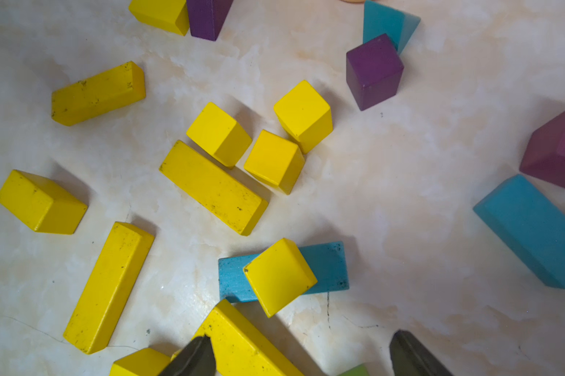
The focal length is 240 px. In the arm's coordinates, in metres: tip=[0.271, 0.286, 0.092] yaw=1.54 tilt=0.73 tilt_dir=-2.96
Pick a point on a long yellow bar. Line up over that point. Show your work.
Long yellow bar: at (254, 367)
Where the gripper would land: (324, 316)
Error right in the picture ≈ -0.041 m
Error up in the picture ≈ -0.026 m
Picture right, in the arm's axes = (cos(yaw), sin(yaw)) = (cos(1.54), sin(1.54)) = (0.031, 1.000)
Picture up, in the arm's axes = (-sin(yaw), cos(yaw)) = (-1.000, 0.031)
Move = error right × picture right + error up × picture up = -0.041 × (0.031, 1.000) + (-0.026) × (-1.000, 0.031) = (0.025, -0.042) m
Goal = tip + move = (0.271, 0.286) + (0.025, -0.042) = (0.296, 0.244) m
Distance to move = √(0.025² + (-0.042)²) = 0.049 m
Lined up to begin with (within 0.02 m)? 0.049 ≥ 0.02, so no
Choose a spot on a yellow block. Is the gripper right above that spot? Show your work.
Yellow block: at (115, 88)
Where the gripper would land: (324, 316)
Error right in the picture ≈ -0.186 m
Error up in the picture ≈ 0.178 m
Picture right, in the arm's axes = (cos(yaw), sin(yaw)) = (cos(1.54), sin(1.54)) = (0.031, 1.000)
Picture up, in the arm's axes = (-sin(yaw), cos(yaw)) = (-1.000, 0.031)
Move = error right × picture right + error up × picture up = -0.186 × (0.031, 1.000) + 0.178 × (-1.000, 0.031) = (-0.184, -0.180) m
Goal = tip + move = (0.271, 0.286) + (-0.184, -0.180) = (0.087, 0.106) m
Distance to move = √((-0.184)² + (-0.180)²) = 0.257 m
Lined up (within 0.02 m)? 0.257 ≥ 0.02, so no
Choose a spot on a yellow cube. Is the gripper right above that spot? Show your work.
Yellow cube: at (43, 205)
Where the gripper would land: (324, 316)
Error right in the picture ≈ -0.223 m
Error up in the picture ≈ 0.075 m
Picture right, in the arm's axes = (cos(yaw), sin(yaw)) = (cos(1.54), sin(1.54)) = (0.031, 1.000)
Picture up, in the arm's axes = (-sin(yaw), cos(yaw)) = (-1.000, 0.031)
Move = error right × picture right + error up × picture up = -0.223 × (0.031, 1.000) + 0.075 × (-1.000, 0.031) = (-0.082, -0.221) m
Goal = tip + move = (0.271, 0.286) + (-0.082, -0.221) = (0.189, 0.065) m
Distance to move = √((-0.082)² + (-0.221)²) = 0.236 m
Lined up (within 0.02 m)? 0.236 ≥ 0.02, so no
